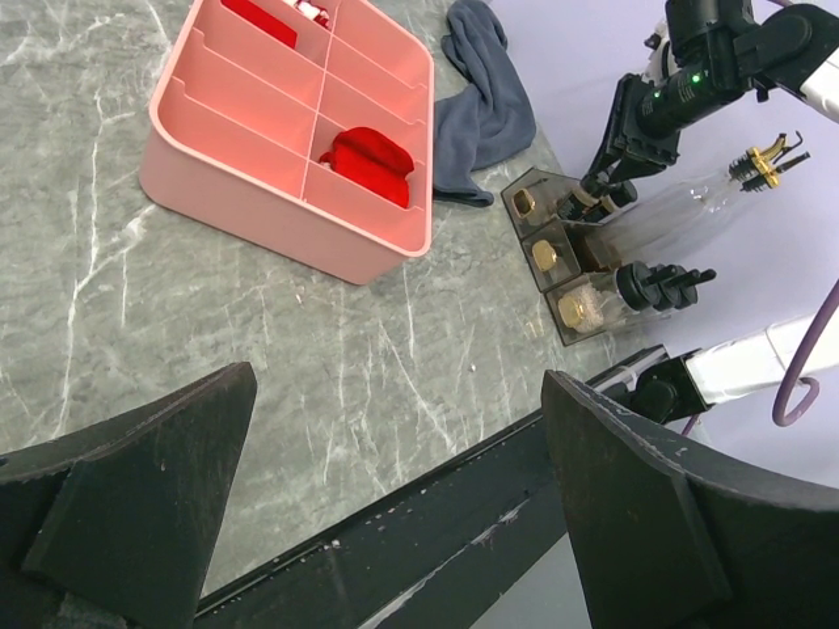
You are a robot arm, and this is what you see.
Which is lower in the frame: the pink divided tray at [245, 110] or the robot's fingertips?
the robot's fingertips
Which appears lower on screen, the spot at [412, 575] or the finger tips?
the spot at [412, 575]
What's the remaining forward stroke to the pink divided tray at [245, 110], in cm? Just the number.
34.6
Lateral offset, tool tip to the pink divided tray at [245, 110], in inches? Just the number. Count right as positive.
-6.0
